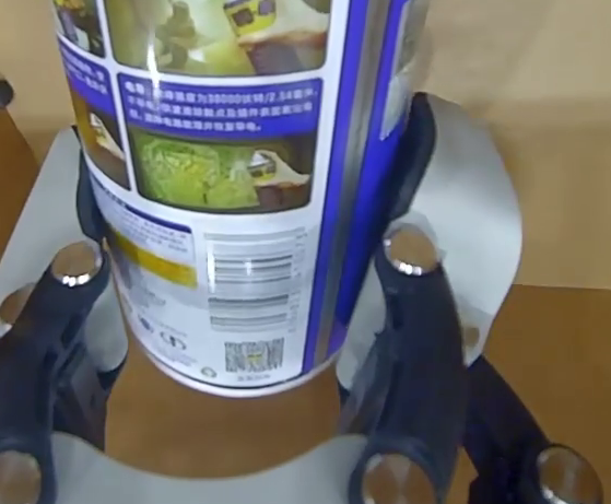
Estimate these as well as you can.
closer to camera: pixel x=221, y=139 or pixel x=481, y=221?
Looking at pixel x=221, y=139 and pixel x=481, y=221, the camera sits closer to pixel x=221, y=139.
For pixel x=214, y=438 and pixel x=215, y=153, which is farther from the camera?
Comparing pixel x=214, y=438 with pixel x=215, y=153, the object at greater depth is pixel x=214, y=438.
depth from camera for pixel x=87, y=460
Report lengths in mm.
From the lens, pixel x=87, y=460 is about 65 millimeters away.
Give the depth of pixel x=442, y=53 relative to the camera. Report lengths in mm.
Looking through the camera, pixel x=442, y=53 is about 128 millimeters away.
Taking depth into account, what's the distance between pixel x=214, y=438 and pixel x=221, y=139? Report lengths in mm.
The vector from pixel x=214, y=438 to pixel x=221, y=139 has a length of 137 millimeters.
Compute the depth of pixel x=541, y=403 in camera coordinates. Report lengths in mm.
Pixel x=541, y=403 lies at roughly 177 millimeters from the camera.
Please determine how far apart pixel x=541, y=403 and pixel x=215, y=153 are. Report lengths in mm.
Pixel x=541, y=403 and pixel x=215, y=153 sit about 146 millimeters from each other.
